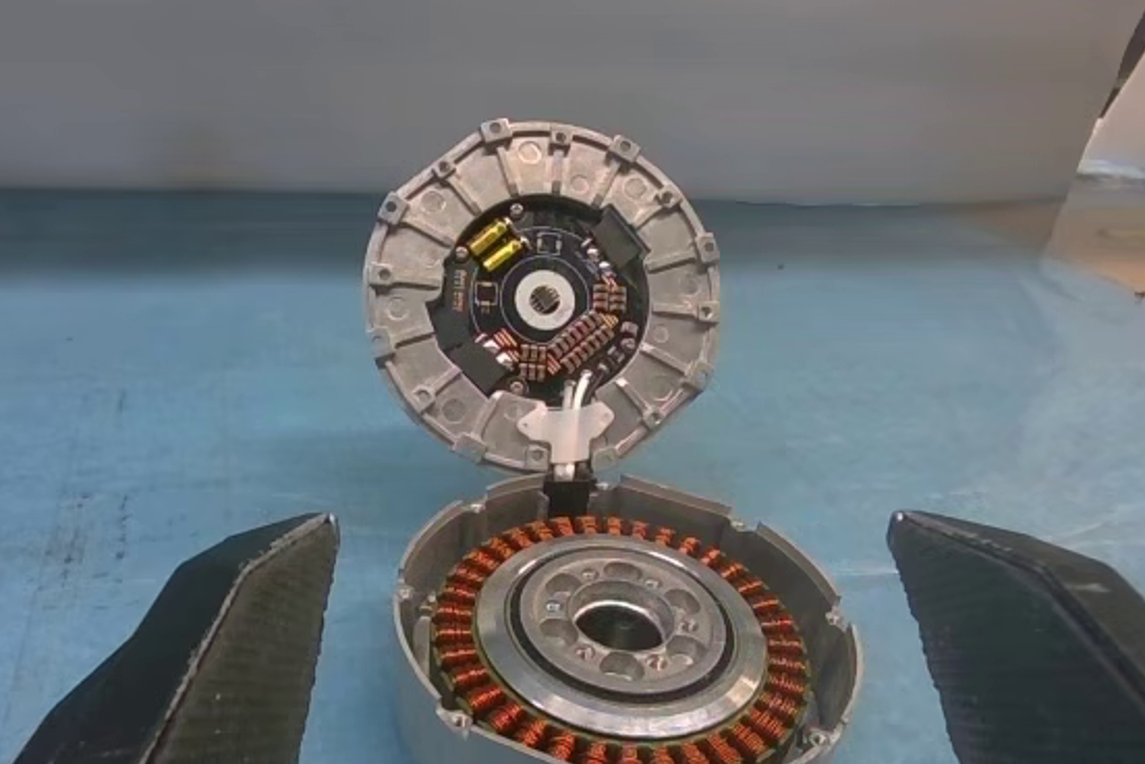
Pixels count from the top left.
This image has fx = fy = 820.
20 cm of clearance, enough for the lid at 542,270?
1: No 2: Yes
2: Yes
